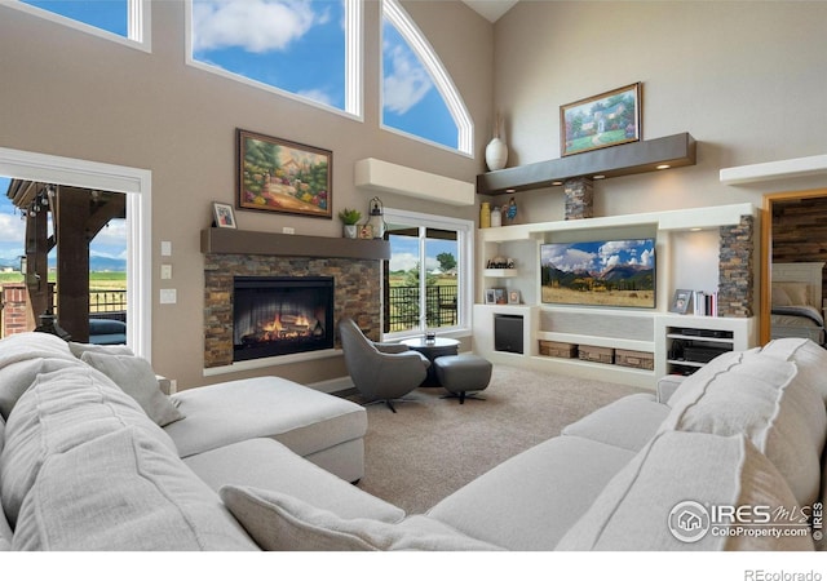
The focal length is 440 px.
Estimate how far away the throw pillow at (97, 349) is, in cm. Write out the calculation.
Edges: (70, 350), (133, 353)
Real size: about 33.9 cm
Apparent size = sqrt((133 - 70)^2 + (353 - 350)^2) = 63 px
Depth = focal length * real size / apparent size = 440 * 33.9 / 63 = 236.8 cm
